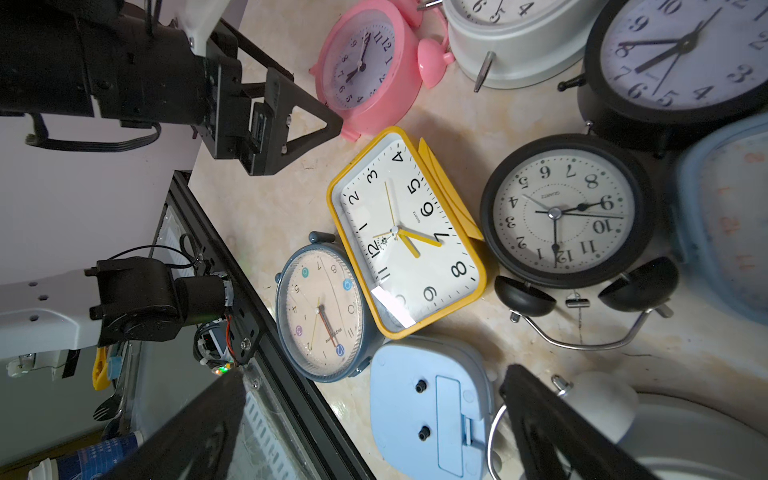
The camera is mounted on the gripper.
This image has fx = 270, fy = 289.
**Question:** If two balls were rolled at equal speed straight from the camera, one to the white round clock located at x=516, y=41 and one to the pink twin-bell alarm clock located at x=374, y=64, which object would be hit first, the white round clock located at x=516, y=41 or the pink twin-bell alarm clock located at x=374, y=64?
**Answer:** the white round clock

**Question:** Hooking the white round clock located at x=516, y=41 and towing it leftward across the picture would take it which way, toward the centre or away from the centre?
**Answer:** toward the centre

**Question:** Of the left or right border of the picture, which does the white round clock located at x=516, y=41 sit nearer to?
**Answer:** right

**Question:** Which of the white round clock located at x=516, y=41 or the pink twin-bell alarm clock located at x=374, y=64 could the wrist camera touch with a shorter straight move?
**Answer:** the white round clock

